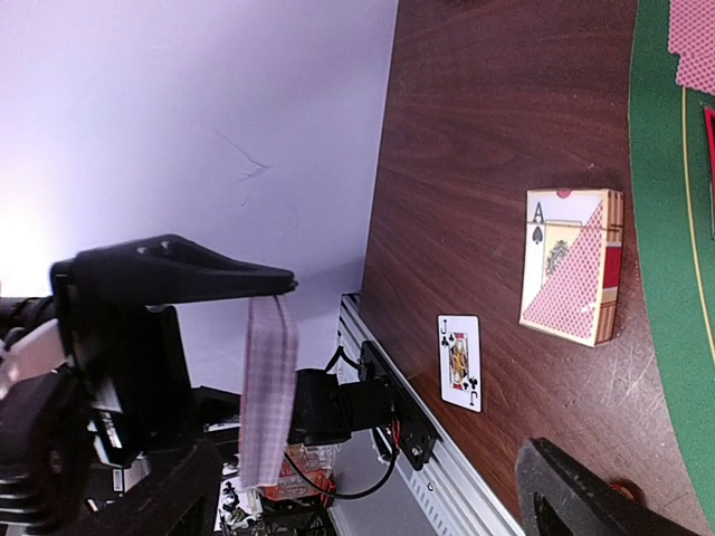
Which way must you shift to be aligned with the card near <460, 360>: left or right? right
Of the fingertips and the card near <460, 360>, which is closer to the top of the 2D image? the card near <460, 360>
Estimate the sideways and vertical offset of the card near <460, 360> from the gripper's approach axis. 90 mm to the right; 132 mm down
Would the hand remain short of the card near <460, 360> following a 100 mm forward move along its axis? yep
